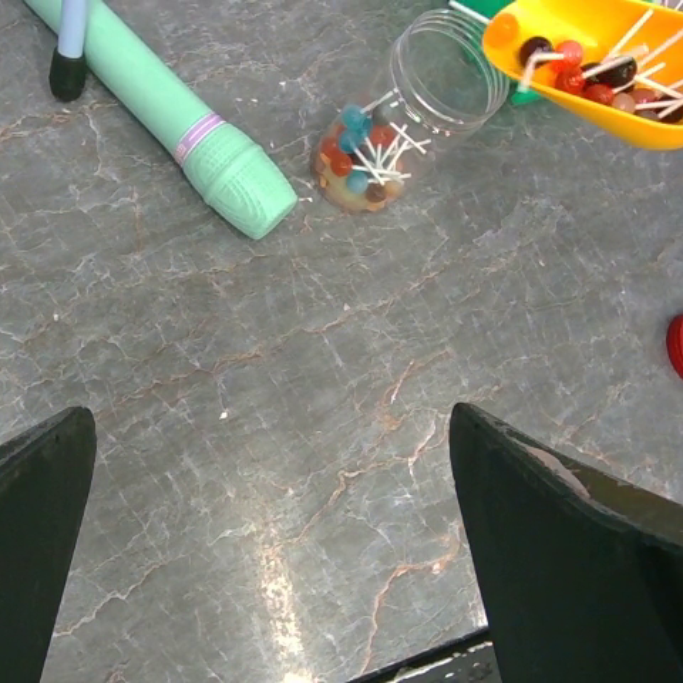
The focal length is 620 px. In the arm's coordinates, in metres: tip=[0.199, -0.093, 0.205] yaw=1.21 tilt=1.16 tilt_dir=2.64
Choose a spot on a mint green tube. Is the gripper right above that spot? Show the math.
Mint green tube: at (231, 171)
Where the gripper would land: (157, 466)
Gap right in the picture ≈ 0.027 m
Gap up in the picture ≈ 0.157 m
Picture right, in the arm's axes = (cos(yaw), sin(yaw)) = (cos(1.21), sin(1.21)) = (0.353, 0.936)
Picture up, in the arm's axes = (-sin(yaw), cos(yaw)) = (-0.936, 0.353)
Move = gap right * picture right + gap up * picture up = 0.027 * (0.353, 0.936) + 0.157 * (-0.936, 0.353) = (-0.137, 0.081) m
New position = tip + move = (0.199, -0.093) + (-0.137, 0.081) = (0.062, -0.012) m
Length of the move = sqrt((-0.137)^2 + 0.081^2) = 0.159 m
Lined up (within 0.02 m)? 0.159 >= 0.02, so no
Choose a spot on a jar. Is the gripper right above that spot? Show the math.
Jar: at (437, 88)
Where the gripper would land: (157, 466)
Gap right in the picture ≈ 0.117 m
Gap up in the picture ≈ 0.182 m
Picture right, in the arm's axes = (cos(yaw), sin(yaw)) = (cos(1.21), sin(1.21)) = (0.353, 0.936)
Picture up, in the arm's axes = (-sin(yaw), cos(yaw)) = (-0.936, 0.353)
Move = gap right * picture right + gap up * picture up = 0.117 * (0.353, 0.936) + 0.182 * (-0.936, 0.353) = (-0.129, 0.174) m
New position = tip + move = (0.199, -0.093) + (-0.129, 0.174) = (0.070, 0.081) m
Length of the move = sqrt((-0.129)^2 + 0.174^2) = 0.217 m
Lined up (within 0.02 m)? 0.217 >= 0.02, so no
